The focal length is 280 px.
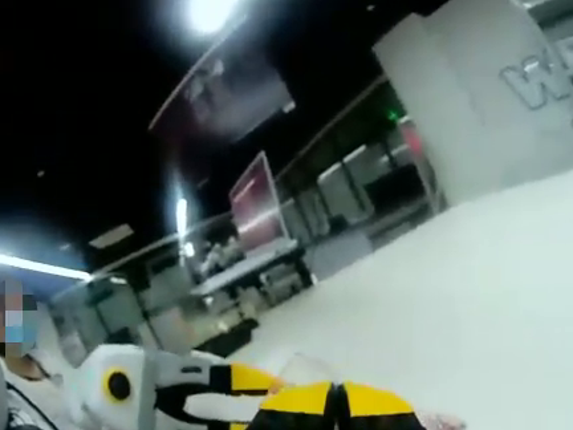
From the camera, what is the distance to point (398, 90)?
9.530ft

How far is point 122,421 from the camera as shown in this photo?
0.442 feet

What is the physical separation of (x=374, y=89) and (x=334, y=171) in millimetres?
1477

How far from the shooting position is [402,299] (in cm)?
37.4

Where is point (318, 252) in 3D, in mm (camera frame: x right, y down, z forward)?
(332, 386, 2841)

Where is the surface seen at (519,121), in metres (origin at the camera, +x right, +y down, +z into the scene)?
(2.304, -1.079, 2.037)

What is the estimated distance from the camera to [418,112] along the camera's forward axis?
278.4cm

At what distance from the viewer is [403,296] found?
38.5cm

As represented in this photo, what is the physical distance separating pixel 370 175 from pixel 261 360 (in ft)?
12.591

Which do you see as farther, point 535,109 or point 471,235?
point 535,109

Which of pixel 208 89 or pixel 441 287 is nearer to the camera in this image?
pixel 441 287

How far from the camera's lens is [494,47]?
1.967 m

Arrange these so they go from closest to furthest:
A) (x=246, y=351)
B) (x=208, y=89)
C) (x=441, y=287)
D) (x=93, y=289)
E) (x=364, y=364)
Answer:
1. (x=364, y=364)
2. (x=441, y=287)
3. (x=246, y=351)
4. (x=208, y=89)
5. (x=93, y=289)

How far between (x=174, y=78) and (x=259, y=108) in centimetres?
233.5

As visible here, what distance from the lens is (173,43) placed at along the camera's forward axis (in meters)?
2.014

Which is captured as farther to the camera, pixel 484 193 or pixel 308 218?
pixel 308 218

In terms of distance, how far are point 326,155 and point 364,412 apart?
4.558 m

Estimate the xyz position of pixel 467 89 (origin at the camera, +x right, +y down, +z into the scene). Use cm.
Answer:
(185.4, -143.9, 235.2)

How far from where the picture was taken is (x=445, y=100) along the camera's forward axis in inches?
98.24

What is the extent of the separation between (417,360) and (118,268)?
512.4cm

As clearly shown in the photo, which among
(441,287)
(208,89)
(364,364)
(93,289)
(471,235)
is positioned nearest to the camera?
(364,364)

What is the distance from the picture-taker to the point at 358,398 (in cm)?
7.9

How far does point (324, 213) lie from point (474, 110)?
301.4 cm
